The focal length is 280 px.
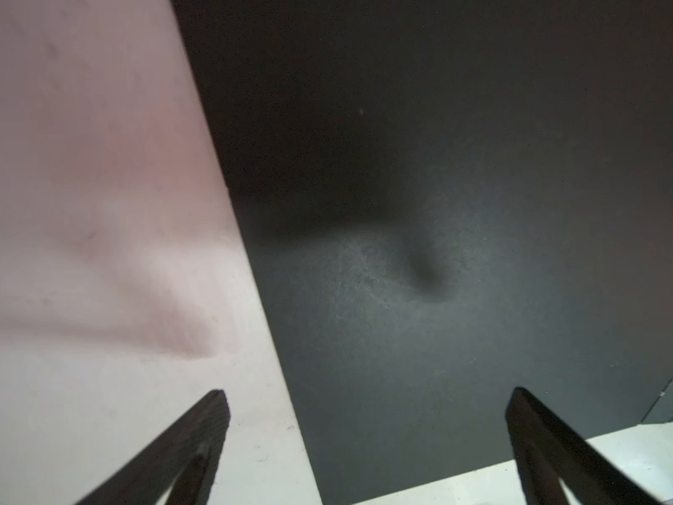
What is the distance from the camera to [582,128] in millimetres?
82

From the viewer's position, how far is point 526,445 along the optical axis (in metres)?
0.080

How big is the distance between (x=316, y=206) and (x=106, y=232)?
5.7 cm

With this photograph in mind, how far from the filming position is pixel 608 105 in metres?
0.079

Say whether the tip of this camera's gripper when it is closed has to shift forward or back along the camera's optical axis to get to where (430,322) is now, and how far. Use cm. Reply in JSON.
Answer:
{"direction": "forward", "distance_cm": 2.0}

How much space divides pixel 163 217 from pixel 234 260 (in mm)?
21

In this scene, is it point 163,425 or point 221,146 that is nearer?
point 221,146

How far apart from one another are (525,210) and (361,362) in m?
0.084

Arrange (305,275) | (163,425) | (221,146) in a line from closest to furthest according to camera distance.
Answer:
1. (221,146)
2. (305,275)
3. (163,425)

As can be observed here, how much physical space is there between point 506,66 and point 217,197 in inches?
3.35

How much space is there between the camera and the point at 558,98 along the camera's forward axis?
77 millimetres

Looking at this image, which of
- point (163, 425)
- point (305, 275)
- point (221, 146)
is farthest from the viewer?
point (163, 425)

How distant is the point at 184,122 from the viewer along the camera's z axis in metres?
0.071

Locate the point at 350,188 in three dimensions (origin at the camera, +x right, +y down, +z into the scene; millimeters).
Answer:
(5, -18, 83)

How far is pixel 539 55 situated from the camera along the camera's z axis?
7.1 cm

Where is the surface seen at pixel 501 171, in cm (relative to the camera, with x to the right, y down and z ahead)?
(5.3, -2.4, 8.6)

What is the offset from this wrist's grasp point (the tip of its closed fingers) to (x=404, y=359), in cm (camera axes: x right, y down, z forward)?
(2.3, -0.6, 2.9)

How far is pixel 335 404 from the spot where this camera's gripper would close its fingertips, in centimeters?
4.1

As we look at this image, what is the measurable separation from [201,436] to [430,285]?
8.5cm

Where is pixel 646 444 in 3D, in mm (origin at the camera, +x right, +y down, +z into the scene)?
(261, 151, 216)

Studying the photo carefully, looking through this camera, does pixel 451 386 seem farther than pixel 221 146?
Yes

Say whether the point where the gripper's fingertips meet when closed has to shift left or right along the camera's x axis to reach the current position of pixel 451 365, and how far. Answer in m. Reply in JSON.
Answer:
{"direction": "right", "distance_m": 0.047}

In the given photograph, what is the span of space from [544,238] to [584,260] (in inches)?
1.04

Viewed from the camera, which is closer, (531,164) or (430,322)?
(531,164)

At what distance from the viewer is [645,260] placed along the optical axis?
112 mm

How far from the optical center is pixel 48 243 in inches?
3.24

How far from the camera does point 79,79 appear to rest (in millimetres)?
66
